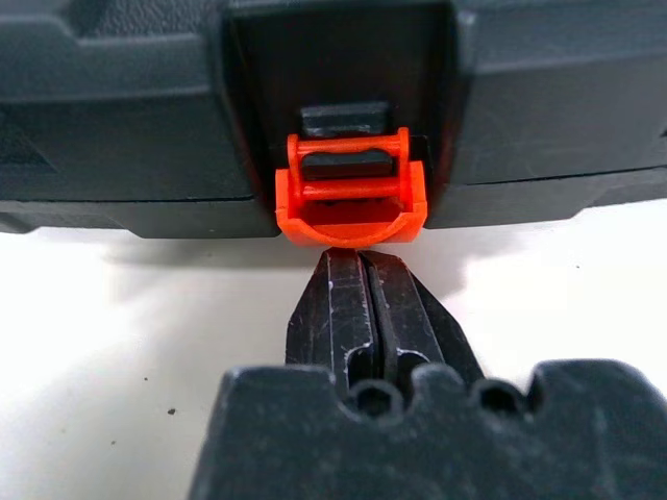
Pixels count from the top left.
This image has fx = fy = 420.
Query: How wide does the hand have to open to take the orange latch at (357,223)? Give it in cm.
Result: approximately 2.4 centimetres
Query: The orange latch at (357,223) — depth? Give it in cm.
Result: approximately 7.5 centimetres
